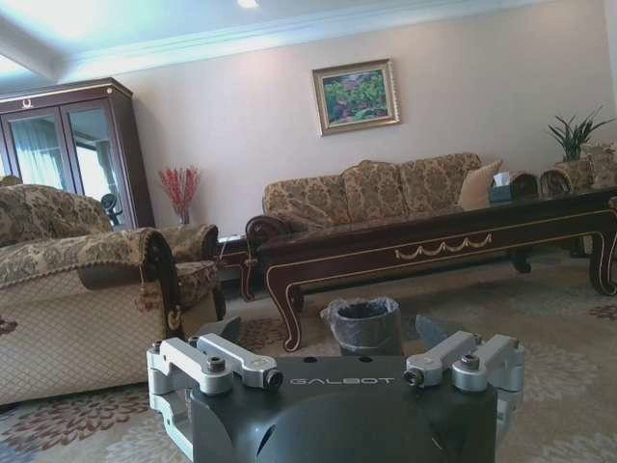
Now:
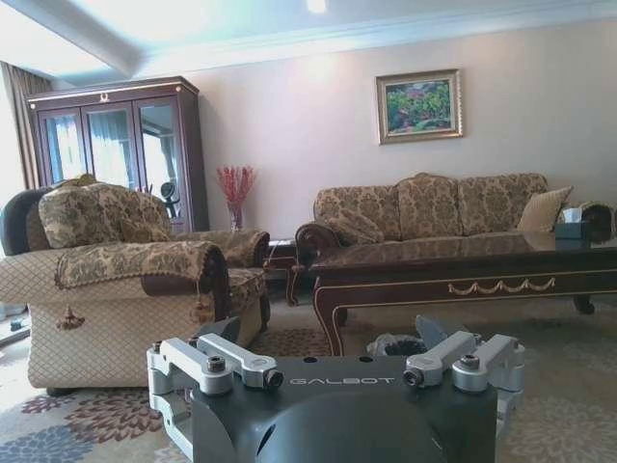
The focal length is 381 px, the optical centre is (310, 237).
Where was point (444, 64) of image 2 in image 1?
[376, 55]
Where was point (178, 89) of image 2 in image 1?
[110, 91]
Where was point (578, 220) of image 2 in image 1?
[508, 183]
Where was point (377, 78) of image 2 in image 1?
[313, 72]
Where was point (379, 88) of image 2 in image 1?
[316, 81]
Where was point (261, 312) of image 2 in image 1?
[215, 303]
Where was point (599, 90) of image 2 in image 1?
[516, 73]
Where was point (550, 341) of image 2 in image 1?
[495, 298]
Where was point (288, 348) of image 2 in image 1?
[246, 337]
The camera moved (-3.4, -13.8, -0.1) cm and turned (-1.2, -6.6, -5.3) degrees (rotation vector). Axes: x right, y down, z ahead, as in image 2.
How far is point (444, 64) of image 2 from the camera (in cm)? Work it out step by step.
In image 1: (376, 55)
Lens distortion: small
Without the rotation = (376, 55) rotated by (1.2, 6.6, 5.3) degrees = (441, 49)
Disparity in y = 49 - 64 = -15 px
Pixels from centre = 49 - 237 = -188 px
Depth = (focal length · move down - pixels from centre · move ahead) / disparity = (381 · (-13.8) - (-188) · (-0.1)) / (-15) = (-5257.8 - 18.8) / (-15) = -5276.6 / (-15) = 351.8 cm
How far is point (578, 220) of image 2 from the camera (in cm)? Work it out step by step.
In image 1: (508, 183)
Lens distortion: small
Without the rotation = (508, 183) rotated by (1.2, 6.6, 5.3) degrees = (573, 193)
Disparity in y = 193 - 220 = -27 px
Pixels from centre = 193 - 237 = -44 px
Depth = (focal length · move down - pixels from centre · move ahead) / disparity = (381 · (-13.8) - (-44) · (-0.1)) / (-27) = (-5257.8 - 4.4) / (-27) = -5262.2 / (-27) = 194.9 cm
